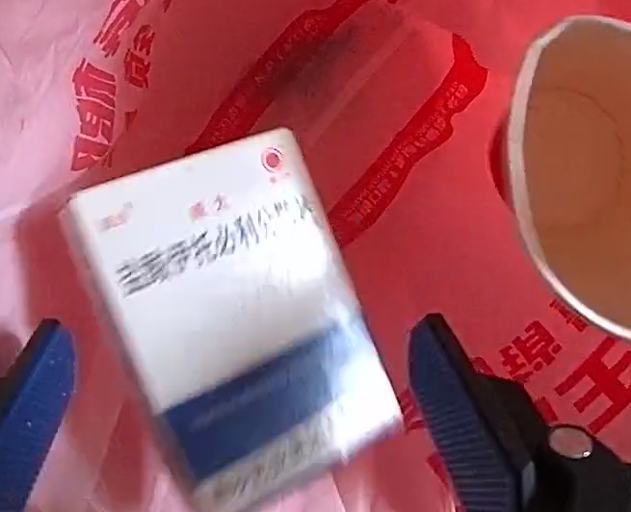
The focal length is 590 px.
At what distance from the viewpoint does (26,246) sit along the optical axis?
4.96 inches

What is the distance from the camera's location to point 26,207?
12.8 cm

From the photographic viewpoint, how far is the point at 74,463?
131mm

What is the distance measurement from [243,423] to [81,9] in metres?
0.103

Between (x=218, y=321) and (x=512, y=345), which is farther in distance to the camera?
(x=512, y=345)

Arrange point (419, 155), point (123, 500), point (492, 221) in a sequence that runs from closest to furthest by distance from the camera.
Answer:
point (123, 500) → point (492, 221) → point (419, 155)

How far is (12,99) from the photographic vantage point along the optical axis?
0.353 feet

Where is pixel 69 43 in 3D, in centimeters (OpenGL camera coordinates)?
(-6.2, 5.4, -13.5)

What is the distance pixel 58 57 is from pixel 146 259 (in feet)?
0.205

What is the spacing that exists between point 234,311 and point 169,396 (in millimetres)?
20

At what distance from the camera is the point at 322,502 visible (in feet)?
0.656

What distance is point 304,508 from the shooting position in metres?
0.196

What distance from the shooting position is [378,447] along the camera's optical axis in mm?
229

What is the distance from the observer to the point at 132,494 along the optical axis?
14.6 centimetres

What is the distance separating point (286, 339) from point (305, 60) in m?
0.260

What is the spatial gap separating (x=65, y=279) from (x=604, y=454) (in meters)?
0.124

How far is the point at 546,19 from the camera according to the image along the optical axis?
0.730 feet

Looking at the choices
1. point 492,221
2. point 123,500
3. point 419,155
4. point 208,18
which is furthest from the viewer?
point 419,155

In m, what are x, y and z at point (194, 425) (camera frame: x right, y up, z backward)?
(-0.021, -0.032, -0.104)

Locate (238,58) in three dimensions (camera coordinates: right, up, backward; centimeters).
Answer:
(-4.0, 10.4, -29.9)

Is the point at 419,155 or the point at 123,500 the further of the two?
the point at 419,155

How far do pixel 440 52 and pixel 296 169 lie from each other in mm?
234

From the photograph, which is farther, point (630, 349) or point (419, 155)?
point (419, 155)
